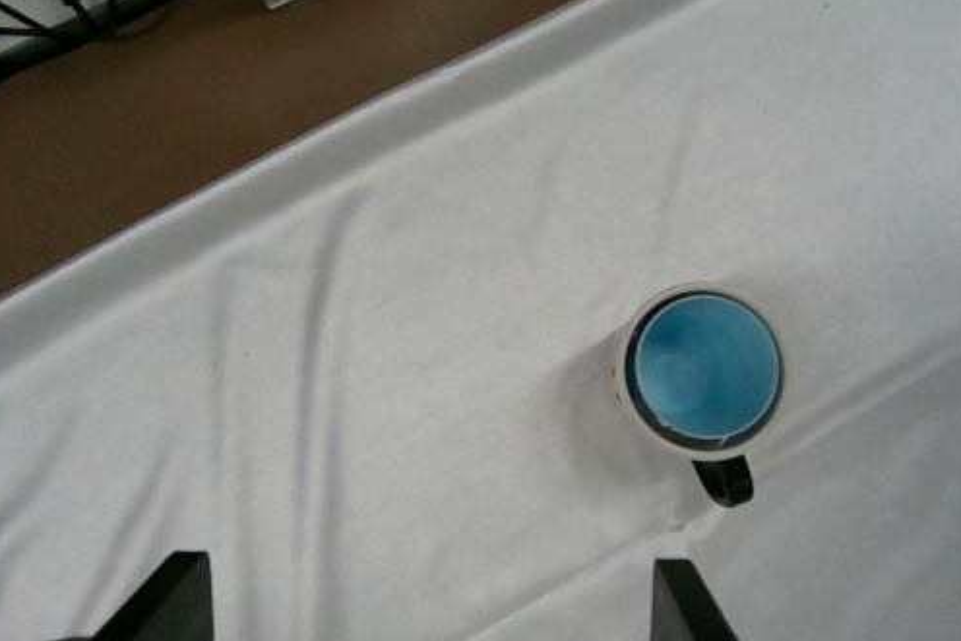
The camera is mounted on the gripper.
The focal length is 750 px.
Operator: Is the gripper's aim off the cloth at (326, 376) by no more than 5 centimetres?
Robot: No.
Operator: Before approaching the cup at (696, 357), how far must I move horizontally and vertically to be lined up? In cm, please. Round it.
Robot: Right: 14 centimetres, up: 1 centimetre.
Operator: Tool tip moves 10 centimetres along its heading. Still short of the cloth at (326, 376) afterwards?
Robot: Yes.
Operator: Along the line the hand is pointing, how far ahead of the fingertips does the cup at (696, 357) lie? In cm, please. Round it.
Robot: About 30 centimetres.
